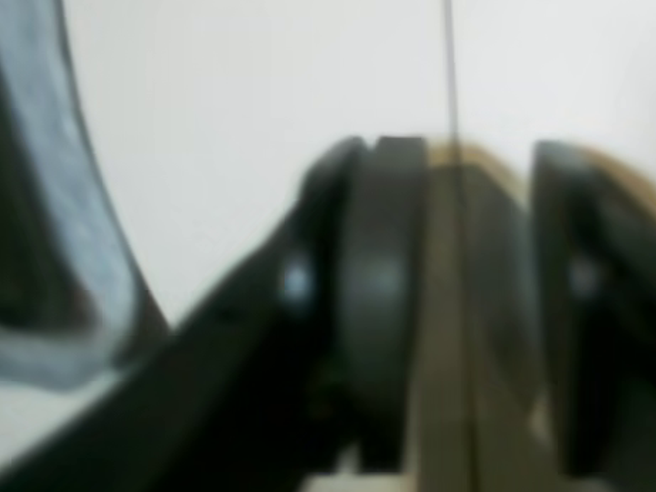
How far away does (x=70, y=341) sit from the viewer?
165mm

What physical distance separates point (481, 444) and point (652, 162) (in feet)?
0.180

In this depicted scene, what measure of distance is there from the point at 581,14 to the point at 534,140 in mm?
19

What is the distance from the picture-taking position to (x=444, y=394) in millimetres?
129

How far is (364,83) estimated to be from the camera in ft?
0.417

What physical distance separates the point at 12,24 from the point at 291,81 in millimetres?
64

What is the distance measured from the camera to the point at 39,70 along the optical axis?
0.536ft

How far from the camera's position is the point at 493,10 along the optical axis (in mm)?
114

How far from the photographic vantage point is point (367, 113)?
12.7cm

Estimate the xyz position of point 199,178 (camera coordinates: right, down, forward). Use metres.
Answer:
(-0.022, -0.012, 0.149)

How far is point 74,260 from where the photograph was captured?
6.59 inches

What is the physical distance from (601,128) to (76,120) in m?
0.102

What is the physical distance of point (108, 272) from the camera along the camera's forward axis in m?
0.163

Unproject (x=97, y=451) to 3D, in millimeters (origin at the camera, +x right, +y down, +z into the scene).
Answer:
(-18, 17, 68)

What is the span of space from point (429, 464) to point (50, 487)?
0.273 ft

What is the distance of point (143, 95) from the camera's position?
0.152 meters

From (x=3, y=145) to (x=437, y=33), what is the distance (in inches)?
3.83

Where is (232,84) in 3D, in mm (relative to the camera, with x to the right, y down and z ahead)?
(-16, -28, 141)
